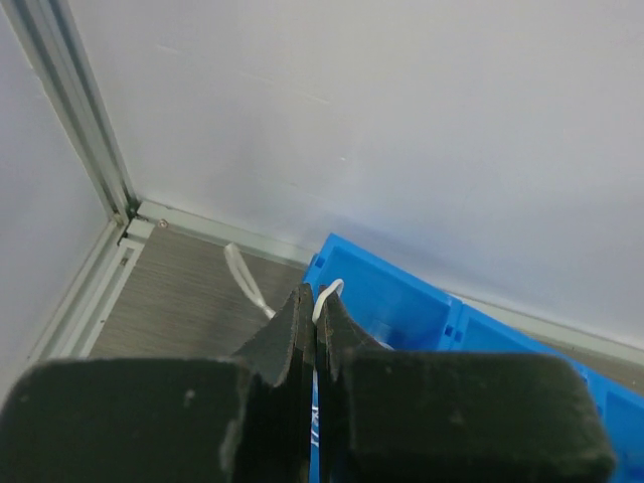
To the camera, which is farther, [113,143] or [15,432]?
[113,143]

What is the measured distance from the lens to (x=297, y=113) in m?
0.337

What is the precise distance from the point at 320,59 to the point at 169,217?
0.314 metres

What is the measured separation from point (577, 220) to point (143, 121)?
1.418 ft

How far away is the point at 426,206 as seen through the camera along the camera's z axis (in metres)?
0.406

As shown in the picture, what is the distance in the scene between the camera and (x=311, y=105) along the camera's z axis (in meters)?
0.326

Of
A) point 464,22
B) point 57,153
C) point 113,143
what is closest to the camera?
point 464,22

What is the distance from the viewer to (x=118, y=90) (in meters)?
0.358

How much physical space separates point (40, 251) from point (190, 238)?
0.506 feet

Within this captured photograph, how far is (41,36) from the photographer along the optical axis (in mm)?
291

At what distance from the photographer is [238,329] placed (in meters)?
0.450

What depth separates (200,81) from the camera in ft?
1.083

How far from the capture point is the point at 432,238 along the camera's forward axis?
449mm

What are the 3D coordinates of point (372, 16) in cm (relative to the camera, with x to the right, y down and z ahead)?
(3.2, -14.8, 25.5)

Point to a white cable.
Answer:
(332, 289)

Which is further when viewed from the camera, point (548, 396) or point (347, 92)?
point (347, 92)

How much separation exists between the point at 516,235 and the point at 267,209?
279 mm

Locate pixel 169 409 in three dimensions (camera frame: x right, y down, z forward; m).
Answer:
(-0.012, 0.013, 0.031)
